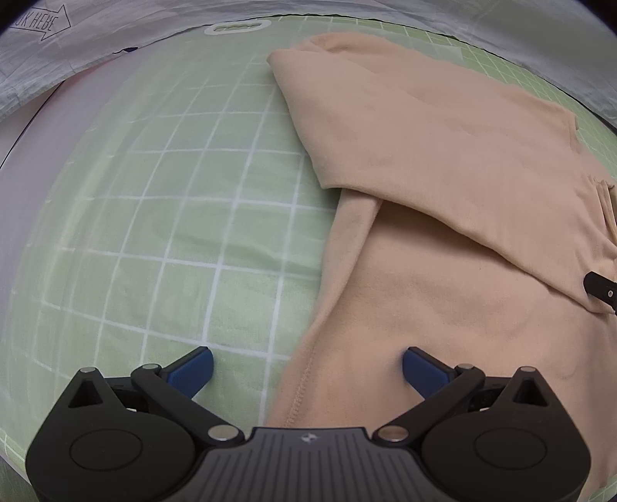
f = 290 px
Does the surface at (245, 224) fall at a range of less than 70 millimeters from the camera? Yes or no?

No.

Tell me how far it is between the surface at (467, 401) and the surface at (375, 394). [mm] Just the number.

72

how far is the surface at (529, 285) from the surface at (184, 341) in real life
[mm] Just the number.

234

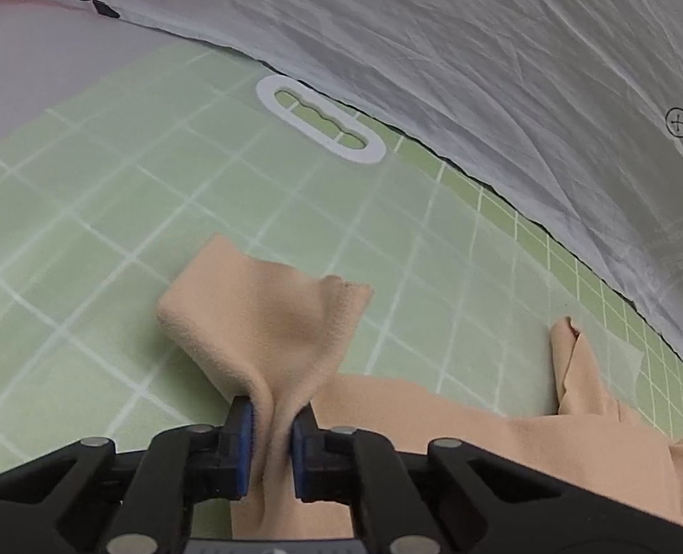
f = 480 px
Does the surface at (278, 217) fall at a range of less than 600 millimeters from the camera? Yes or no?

Yes.

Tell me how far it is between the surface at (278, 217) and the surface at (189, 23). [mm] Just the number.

194

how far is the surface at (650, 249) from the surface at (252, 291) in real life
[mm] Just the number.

433

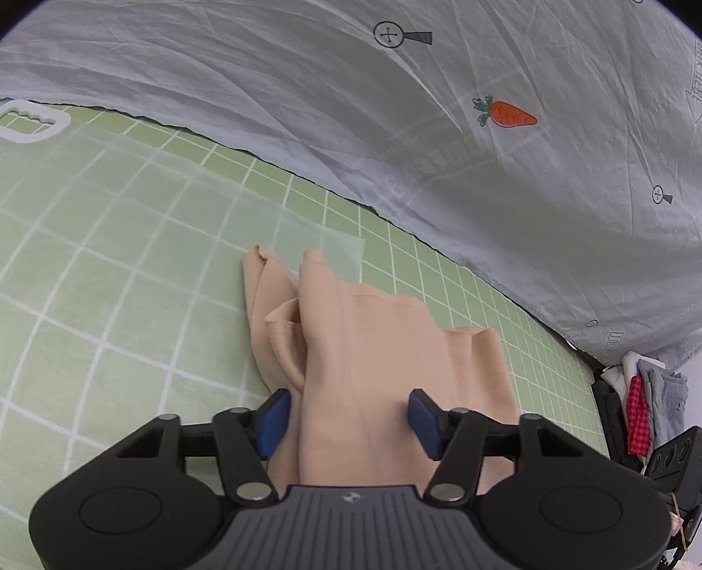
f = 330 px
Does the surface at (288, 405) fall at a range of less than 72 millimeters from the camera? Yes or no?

No.

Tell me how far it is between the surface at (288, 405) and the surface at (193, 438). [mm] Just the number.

52

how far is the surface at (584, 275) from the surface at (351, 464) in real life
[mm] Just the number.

508

